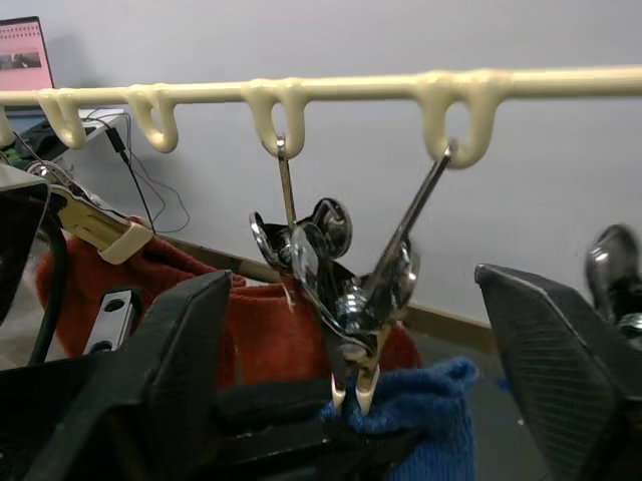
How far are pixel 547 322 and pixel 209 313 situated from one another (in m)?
0.070

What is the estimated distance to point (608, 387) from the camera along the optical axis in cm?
6.0

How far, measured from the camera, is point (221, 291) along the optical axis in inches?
3.86

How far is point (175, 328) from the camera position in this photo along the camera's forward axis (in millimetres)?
71

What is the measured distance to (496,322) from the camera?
9.7 centimetres

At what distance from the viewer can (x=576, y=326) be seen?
0.224ft

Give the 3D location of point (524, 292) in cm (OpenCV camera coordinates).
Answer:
(4.4, 1.1, 8.5)

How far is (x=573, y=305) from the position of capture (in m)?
0.074

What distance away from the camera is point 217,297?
0.314ft

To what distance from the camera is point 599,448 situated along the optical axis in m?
0.062

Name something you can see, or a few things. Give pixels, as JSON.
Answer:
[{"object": "blue sock", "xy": [421, 401]}, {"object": "silver clip", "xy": [347, 292]}, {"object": "rust-red sock", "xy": [252, 320]}]

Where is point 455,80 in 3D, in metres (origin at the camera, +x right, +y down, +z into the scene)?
(0.035, -0.042, 0.102)

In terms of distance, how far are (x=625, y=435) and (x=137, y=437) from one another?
0.242 feet

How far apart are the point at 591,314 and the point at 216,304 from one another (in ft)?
0.258

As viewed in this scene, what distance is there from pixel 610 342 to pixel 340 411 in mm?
70
